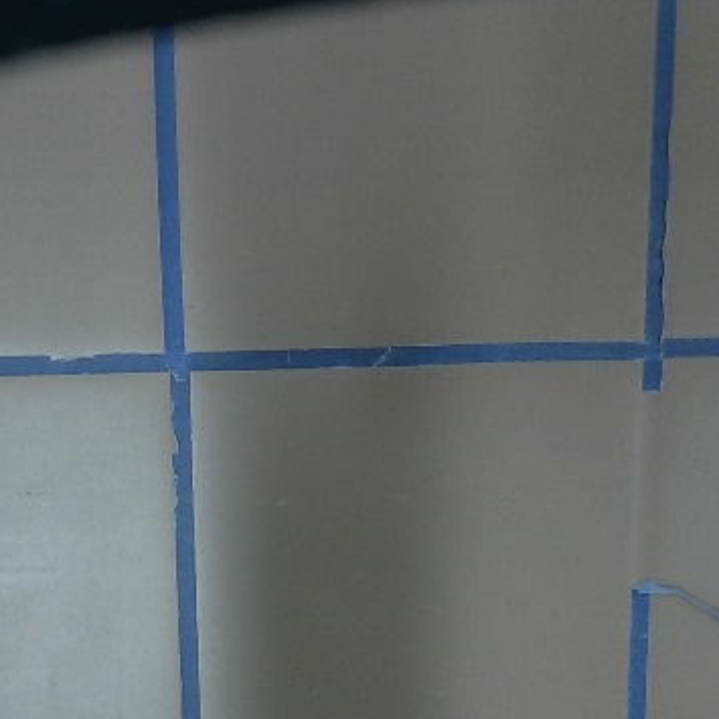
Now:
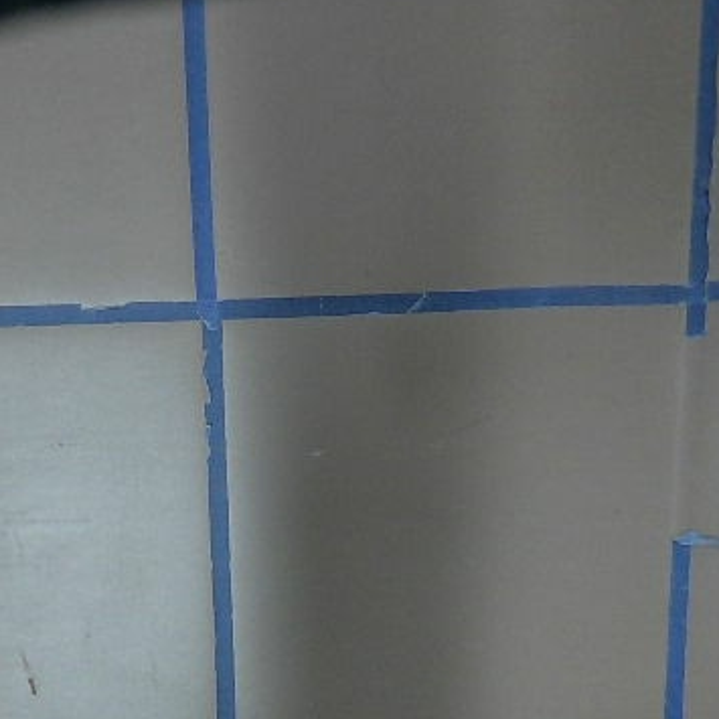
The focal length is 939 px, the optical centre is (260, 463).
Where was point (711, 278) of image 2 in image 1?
[667, 336]
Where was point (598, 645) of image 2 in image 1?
[560, 692]
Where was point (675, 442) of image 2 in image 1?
[633, 494]
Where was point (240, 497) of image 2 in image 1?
[206, 546]
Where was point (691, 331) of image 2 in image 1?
[648, 386]
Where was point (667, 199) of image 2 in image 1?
[623, 259]
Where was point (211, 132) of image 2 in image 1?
[180, 189]
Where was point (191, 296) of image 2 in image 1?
[159, 349]
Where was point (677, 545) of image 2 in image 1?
[636, 594]
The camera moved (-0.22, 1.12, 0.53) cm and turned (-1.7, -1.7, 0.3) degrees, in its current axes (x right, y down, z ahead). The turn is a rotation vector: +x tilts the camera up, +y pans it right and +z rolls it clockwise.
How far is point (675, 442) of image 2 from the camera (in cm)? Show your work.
Match in image 1: (633, 494)
Lens distortion: small
Corrected for the turn = (633, 494) rotated by (1.7, 1.7, -0.3) degrees = (666, 464)
Parallax in y = 464 − 442 = 22 px
Pixels from centre = 464 − 463 = 1 px
Depth = (focal length × move down − pixels from centre × move ahead) / parallax = (939 × 1.12 − 1 × 0.53) / 22 = (1051.68 − 0.53) / 22 = 1051.15 / 22 = 47.8 cm
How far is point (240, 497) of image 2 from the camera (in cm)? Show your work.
Match in image 1: (206, 546)
Lens distortion: small
Corrected for the turn = (206, 546) rotated by (1.7, 1.7, -0.3) degrees = (234, 518)
Parallax in y = 518 − 497 = 21 px
Pixels from centre = 518 − 463 = 55 px
Depth = (focal length × move down − pixels from centre × move ahead) / parallax = (939 × 1.12 − 55 × 0.53) / 21 = (1051.68 − 29.15) / 21 = 1022.53 / 21 = 48.7 cm
